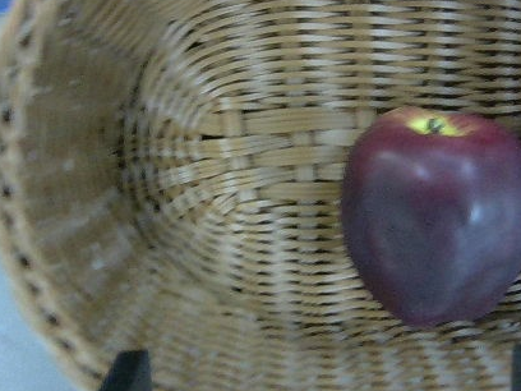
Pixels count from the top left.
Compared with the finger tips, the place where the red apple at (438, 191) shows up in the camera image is higher.
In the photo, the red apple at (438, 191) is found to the right of the gripper.
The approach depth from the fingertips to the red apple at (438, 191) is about 7 centimeters.
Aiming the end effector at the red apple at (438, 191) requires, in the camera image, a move up.
